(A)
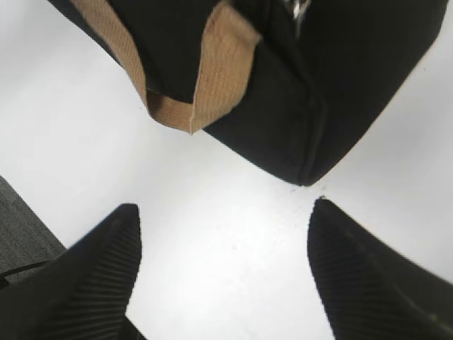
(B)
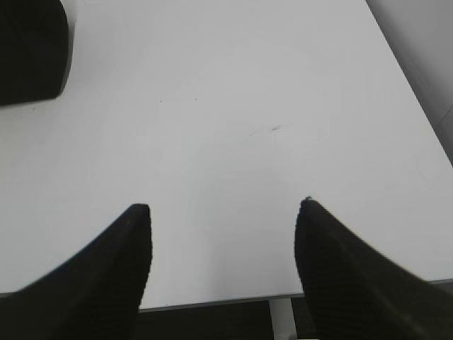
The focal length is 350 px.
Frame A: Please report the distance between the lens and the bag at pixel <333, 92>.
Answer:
The bag at pixel <333, 92> sits about 277 mm away.
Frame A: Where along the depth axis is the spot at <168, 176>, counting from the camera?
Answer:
Roughly 332 mm from the viewpoint.
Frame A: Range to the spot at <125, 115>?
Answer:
It's about 356 mm away.
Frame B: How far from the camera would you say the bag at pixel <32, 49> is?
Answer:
The depth is 322 mm.
